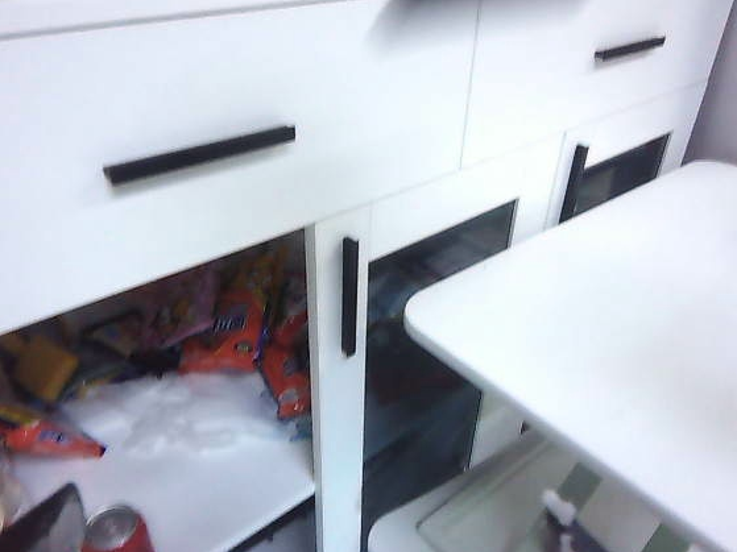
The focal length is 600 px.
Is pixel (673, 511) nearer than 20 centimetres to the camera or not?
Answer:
no
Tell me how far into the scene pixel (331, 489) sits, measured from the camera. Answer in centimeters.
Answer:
78.6 centimetres
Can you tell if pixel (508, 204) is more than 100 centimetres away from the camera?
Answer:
no
